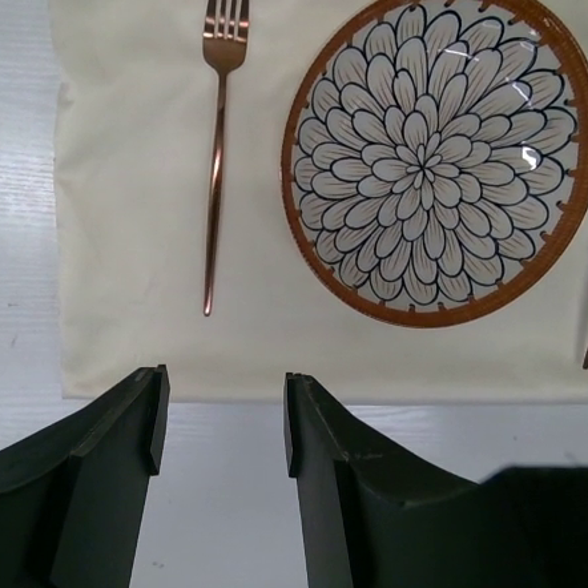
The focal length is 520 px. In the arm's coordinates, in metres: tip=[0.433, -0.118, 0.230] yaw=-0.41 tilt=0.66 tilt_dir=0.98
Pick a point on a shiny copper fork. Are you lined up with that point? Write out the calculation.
Shiny copper fork: pixel (224, 39)
Spot straight below the gripper: (195, 275)
Gap right in the image: about 0.019 m
Gap up in the image: about 0.144 m
Image right, in the arm's axes = (cos(yaw), sin(yaw)) = (cos(-0.41), sin(-0.41)) = (0.917, -0.399)
Image up, in the arm's axes = (-sin(yaw), cos(yaw)) = (0.399, 0.917)
Move = gap right * image right + gap up * image up = 0.019 * (0.917, -0.399) + 0.144 * (0.399, 0.917) = (0.075, 0.124) m
Goal = tip + move = (0.433, -0.118) + (0.075, 0.124) = (0.508, 0.006) m
Distance to move = sqrt(0.075^2 + 0.124^2) = 0.145 m
Lined up (within 0.02 m)? 0.145 >= 0.02, so no
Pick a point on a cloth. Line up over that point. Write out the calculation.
Cloth: pixel (139, 96)
Spot straight below the gripper: (195, 275)
Gap right in the image: about -0.032 m
Gap up in the image: about 0.111 m
Image right, in the arm's axes = (cos(yaw), sin(yaw)) = (cos(-0.41), sin(-0.41)) = (0.917, -0.399)
Image up, in the arm's axes = (-sin(yaw), cos(yaw)) = (0.399, 0.917)
Move = gap right * image right + gap up * image up = -0.032 * (0.917, -0.399) + 0.111 * (0.399, 0.917) = (0.015, 0.115) m
Goal = tip + move = (0.433, -0.118) + (0.015, 0.115) = (0.448, -0.003) m
Distance to move = sqrt(0.015^2 + 0.115^2) = 0.116 m
Lined up to begin with (within 0.02 m)? 0.116 >= 0.02, so no
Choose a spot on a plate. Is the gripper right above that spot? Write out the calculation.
Plate: pixel (443, 145)
Spot straight below the gripper: (195, 275)
Gap right in the image: about 0.164 m
Gap up in the image: about 0.085 m
Image right, in the arm's axes = (cos(yaw), sin(yaw)) = (cos(-0.41), sin(-0.41)) = (0.917, -0.399)
Image up, in the arm's axes = (-sin(yaw), cos(yaw)) = (0.399, 0.917)
Move = gap right * image right + gap up * image up = 0.164 * (0.917, -0.399) + 0.085 * (0.399, 0.917) = (0.184, 0.013) m
Goal = tip + move = (0.433, -0.118) + (0.184, 0.013) = (0.617, -0.105) m
Distance to move = sqrt(0.184^2 + 0.013^2) = 0.184 m
Lined up (within 0.02 m)? 0.184 >= 0.02, so no
